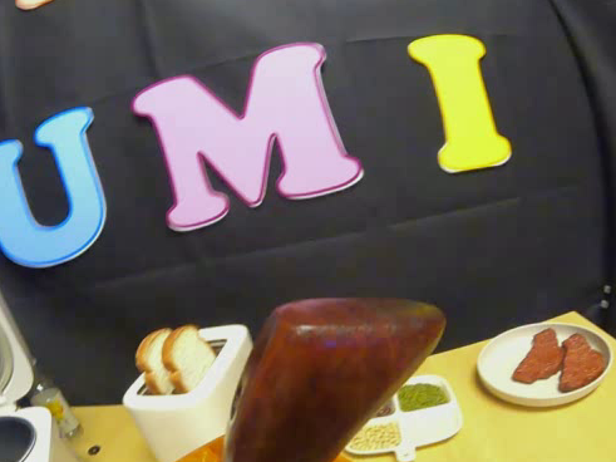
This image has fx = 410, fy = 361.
Prompt: The surface at x=567, y=443 is it farther from camera than the surface at x=64, y=289? Answer in JSON.
Response: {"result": false}

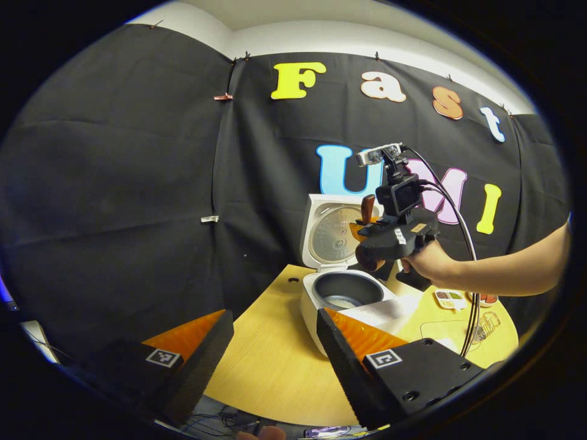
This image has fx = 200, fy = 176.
Prompt: The surface at x=381, y=194 is it farther from camera than the surface at x=383, y=275? Answer in JSON.
Response: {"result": false}

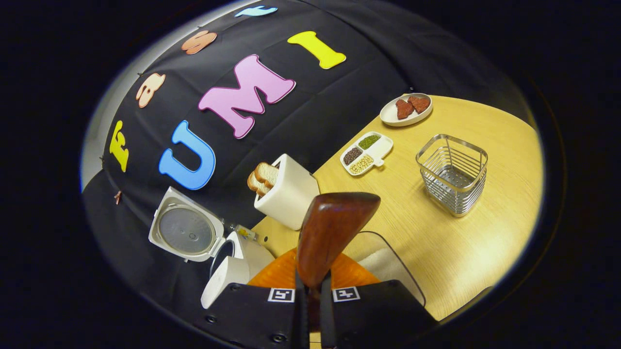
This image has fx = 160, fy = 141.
Prompt: The surface at x=394, y=206 is it farther from camera than the surface at x=205, y=104? Answer in JSON.
Response: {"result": false}

